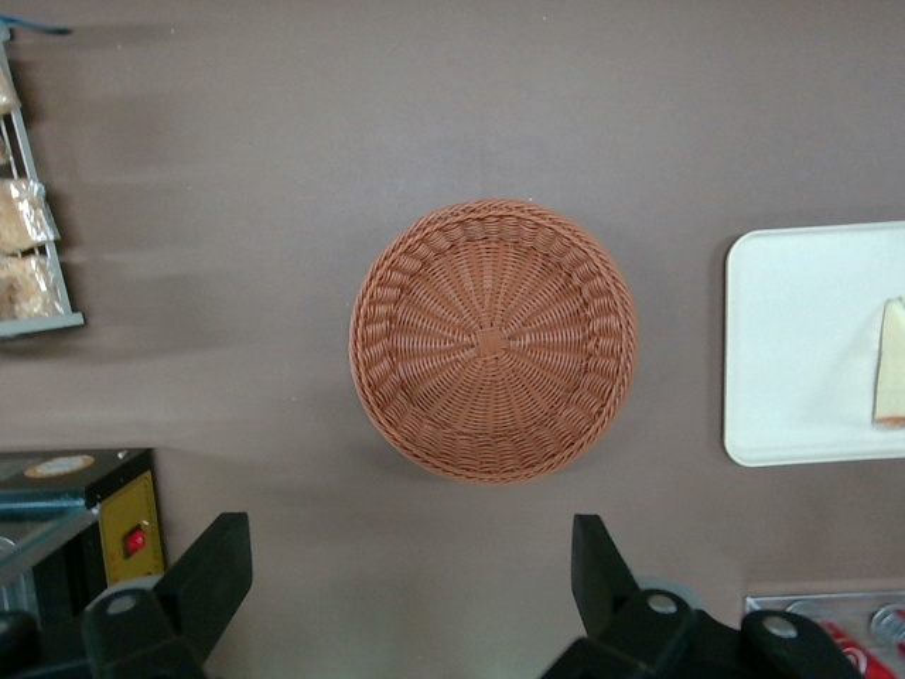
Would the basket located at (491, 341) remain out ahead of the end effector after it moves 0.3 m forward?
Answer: yes
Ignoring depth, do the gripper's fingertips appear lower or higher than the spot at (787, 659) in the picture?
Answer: higher
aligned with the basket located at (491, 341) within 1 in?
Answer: no
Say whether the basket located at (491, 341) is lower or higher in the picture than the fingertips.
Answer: higher
